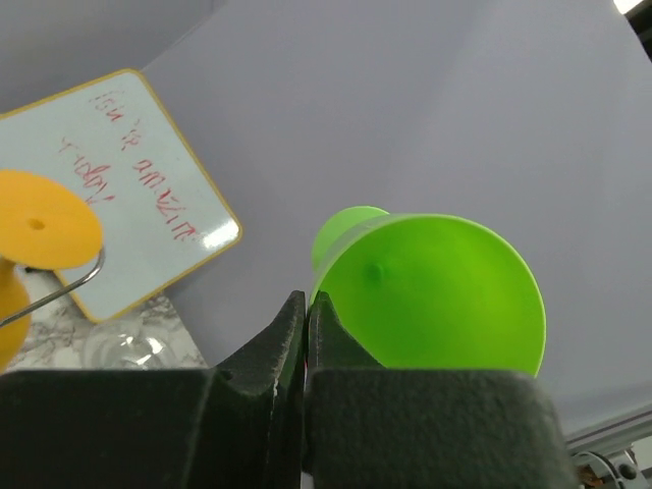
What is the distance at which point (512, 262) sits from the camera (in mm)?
141

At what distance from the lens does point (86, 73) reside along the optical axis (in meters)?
0.718

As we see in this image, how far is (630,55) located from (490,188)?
0.277 meters

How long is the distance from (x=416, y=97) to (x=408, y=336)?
0.605 metres

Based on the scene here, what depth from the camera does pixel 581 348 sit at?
70.4 cm

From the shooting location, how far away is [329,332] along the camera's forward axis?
102 mm

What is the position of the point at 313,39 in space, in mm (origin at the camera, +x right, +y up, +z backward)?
(-29, 379, -715)

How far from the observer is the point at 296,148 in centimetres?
75.9

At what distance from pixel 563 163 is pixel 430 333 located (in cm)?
61.7

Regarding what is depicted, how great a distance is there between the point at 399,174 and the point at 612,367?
0.508 metres

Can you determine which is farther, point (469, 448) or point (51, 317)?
point (51, 317)

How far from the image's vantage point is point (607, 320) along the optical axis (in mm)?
684

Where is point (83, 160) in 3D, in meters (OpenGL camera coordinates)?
(-0.393, 0.142, -0.630)

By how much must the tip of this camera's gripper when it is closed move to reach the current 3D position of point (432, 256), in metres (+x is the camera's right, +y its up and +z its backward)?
(0.051, 0.016, -0.024)

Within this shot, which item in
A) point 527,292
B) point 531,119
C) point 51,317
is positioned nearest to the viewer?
point 527,292

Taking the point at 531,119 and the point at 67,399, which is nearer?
the point at 67,399

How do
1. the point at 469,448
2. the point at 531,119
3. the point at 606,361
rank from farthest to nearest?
the point at 606,361 > the point at 531,119 > the point at 469,448

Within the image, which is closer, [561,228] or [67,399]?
[67,399]

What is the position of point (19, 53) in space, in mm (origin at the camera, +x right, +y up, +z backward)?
(-473, 299, -604)

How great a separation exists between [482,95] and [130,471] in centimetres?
74.4

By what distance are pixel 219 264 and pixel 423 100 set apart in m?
0.512

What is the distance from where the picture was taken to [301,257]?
79.7 cm

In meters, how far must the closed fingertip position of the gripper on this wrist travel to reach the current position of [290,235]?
0.650

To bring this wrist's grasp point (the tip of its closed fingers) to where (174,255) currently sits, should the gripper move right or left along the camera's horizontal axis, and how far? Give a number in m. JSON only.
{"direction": "left", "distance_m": 0.251}

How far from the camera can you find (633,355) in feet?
2.248

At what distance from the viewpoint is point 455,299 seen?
6.66 inches

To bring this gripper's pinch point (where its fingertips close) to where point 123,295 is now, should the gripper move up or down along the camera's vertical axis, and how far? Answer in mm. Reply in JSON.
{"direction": "down", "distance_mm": 55}
